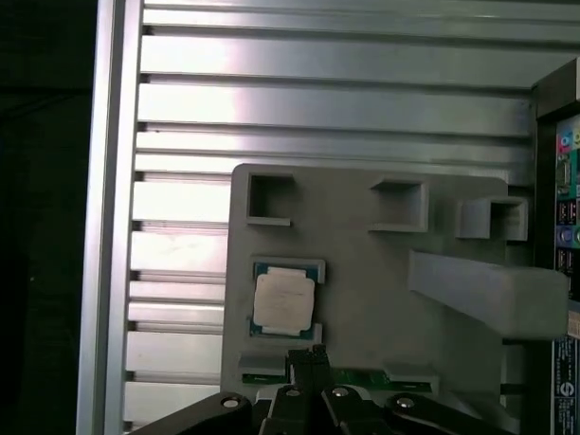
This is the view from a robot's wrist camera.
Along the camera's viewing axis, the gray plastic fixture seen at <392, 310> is 11.5 in out.
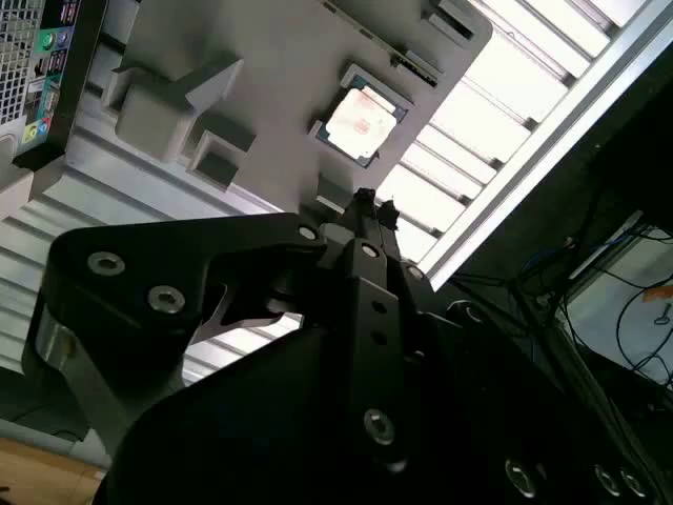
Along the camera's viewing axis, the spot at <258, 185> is 14.1 in out.
